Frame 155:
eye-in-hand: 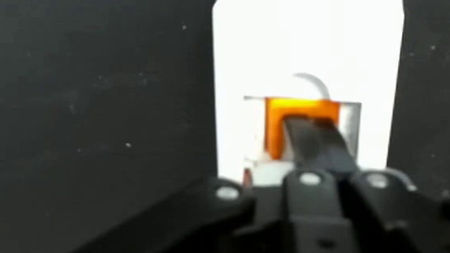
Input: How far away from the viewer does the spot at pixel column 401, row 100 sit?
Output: Close to 205 millimeters.
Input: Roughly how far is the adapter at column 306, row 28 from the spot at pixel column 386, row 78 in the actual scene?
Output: I get 25 millimeters.
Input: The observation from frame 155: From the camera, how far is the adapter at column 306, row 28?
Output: About 157 millimeters from the camera.
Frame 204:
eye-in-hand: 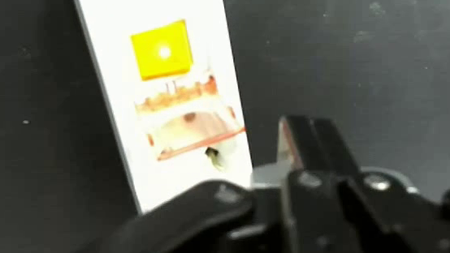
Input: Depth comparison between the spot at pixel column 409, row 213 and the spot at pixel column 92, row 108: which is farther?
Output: The spot at pixel column 92, row 108 is deeper.
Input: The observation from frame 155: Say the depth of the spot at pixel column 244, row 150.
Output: Its depth is about 180 millimeters.
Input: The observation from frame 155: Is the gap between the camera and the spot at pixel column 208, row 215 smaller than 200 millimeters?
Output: yep
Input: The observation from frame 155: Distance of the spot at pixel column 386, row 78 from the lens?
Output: Maybe 160 millimeters.
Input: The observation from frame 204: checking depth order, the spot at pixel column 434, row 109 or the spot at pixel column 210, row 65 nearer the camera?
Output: Looks like the spot at pixel column 210, row 65.
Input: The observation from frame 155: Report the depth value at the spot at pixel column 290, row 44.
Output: The spot at pixel column 290, row 44 sits about 160 millimeters away.
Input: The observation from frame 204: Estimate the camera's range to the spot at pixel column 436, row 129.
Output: Its depth is about 335 millimeters.
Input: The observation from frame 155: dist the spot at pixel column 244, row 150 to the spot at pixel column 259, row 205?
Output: About 52 millimeters.
